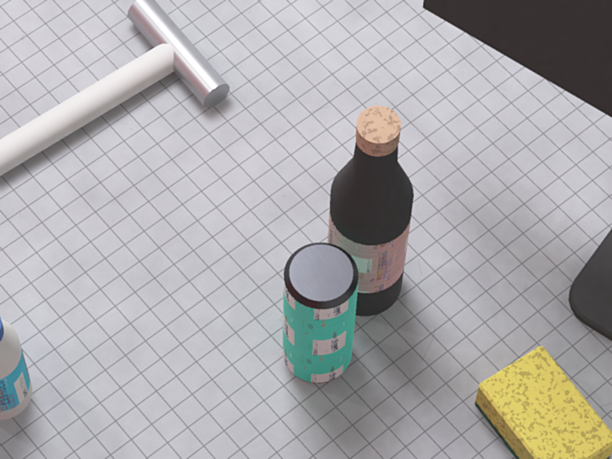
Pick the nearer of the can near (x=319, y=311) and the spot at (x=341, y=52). The can near (x=319, y=311).
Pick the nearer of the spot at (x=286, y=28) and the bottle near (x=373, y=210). The bottle near (x=373, y=210).
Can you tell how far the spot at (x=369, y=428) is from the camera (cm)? ~138 cm.
